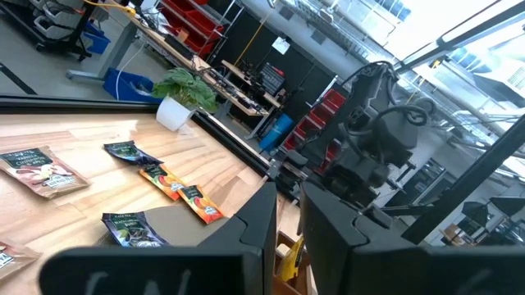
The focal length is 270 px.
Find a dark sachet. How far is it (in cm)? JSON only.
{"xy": [125, 151], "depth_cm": 42.8}
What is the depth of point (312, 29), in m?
4.540
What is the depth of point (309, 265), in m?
0.396
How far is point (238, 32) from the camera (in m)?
4.712
